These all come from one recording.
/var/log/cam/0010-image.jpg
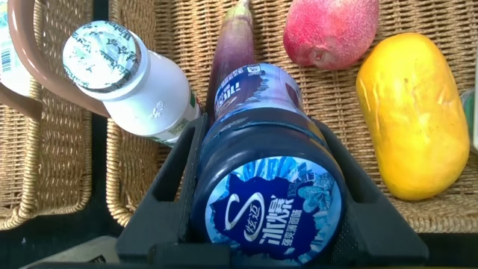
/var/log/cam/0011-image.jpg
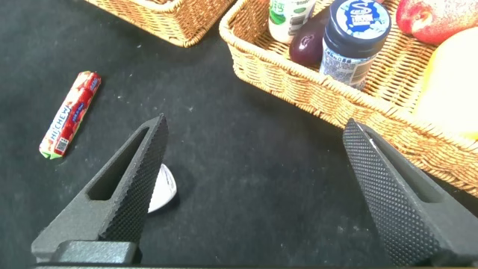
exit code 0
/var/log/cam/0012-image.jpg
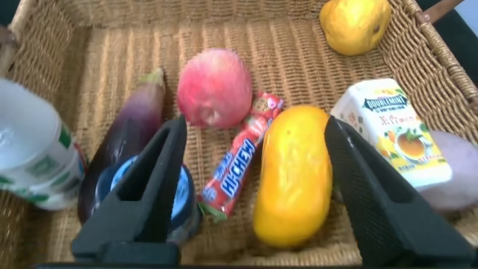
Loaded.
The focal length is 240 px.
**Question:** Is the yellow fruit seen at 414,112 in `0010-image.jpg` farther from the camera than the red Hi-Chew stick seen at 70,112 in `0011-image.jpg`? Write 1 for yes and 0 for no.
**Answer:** 0

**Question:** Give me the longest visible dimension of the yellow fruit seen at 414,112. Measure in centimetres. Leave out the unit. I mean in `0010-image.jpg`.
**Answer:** 11.5

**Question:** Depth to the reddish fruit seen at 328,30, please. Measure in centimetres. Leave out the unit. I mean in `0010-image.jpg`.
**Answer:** 16.4

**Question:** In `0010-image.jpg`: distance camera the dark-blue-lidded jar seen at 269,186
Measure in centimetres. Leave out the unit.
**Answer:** 6.9

